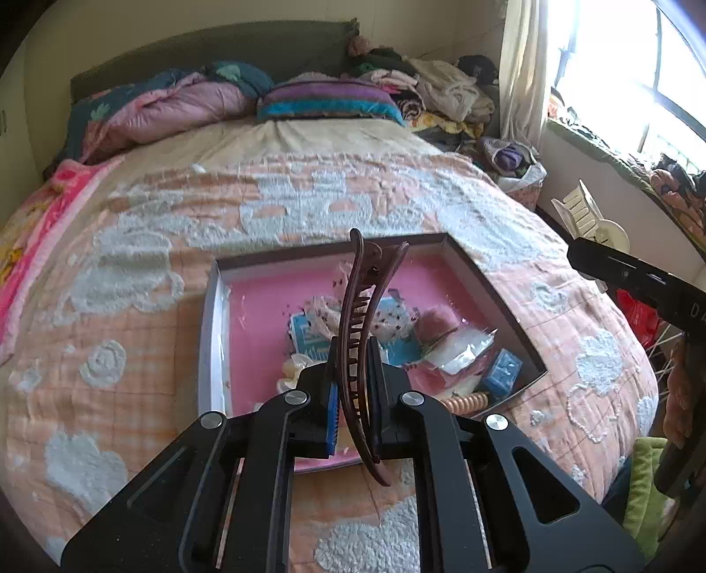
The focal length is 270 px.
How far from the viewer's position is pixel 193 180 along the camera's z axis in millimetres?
471

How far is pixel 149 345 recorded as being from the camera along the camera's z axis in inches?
8.88

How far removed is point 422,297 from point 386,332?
8.2 centimetres

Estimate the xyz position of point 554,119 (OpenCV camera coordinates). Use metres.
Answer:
(1.323, -1.061, 1.169)

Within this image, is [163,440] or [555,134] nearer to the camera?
[163,440]

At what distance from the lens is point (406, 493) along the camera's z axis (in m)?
0.164

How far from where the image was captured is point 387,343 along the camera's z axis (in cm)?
26.0

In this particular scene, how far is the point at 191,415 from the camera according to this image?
0.187 meters

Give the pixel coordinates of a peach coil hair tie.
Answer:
[463, 403]

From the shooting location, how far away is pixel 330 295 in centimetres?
30.2

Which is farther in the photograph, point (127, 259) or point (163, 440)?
point (127, 259)

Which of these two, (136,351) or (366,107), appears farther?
(366,107)

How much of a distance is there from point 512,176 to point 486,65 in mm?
1019

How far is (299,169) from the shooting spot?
1.788ft

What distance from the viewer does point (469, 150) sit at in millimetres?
1363

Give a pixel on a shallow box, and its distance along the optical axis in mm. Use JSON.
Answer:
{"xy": [212, 334], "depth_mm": 227}

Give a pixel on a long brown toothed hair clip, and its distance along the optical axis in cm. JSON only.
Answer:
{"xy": [360, 326], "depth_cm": 10.4}

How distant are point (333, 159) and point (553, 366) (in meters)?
0.595

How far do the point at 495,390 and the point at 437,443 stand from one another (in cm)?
19.6

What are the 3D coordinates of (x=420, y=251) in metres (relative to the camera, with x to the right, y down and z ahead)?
(0.090, -0.039, 0.354)
